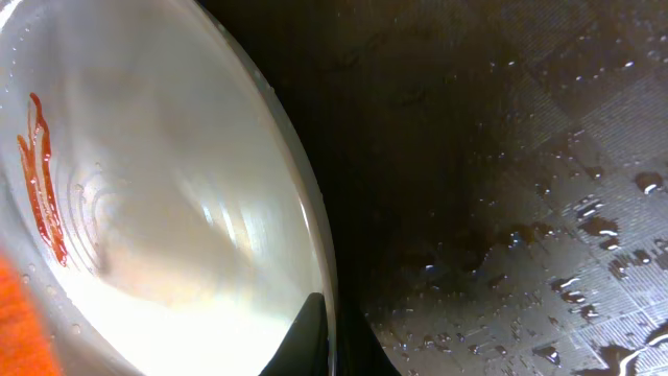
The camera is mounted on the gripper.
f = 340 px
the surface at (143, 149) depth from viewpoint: 11 centimetres.
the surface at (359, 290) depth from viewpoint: 10 centimetres.
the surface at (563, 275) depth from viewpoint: 7 centimetres.
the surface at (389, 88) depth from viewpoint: 8 centimetres.
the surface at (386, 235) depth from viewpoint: 9 centimetres.
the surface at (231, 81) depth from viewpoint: 9 centimetres.
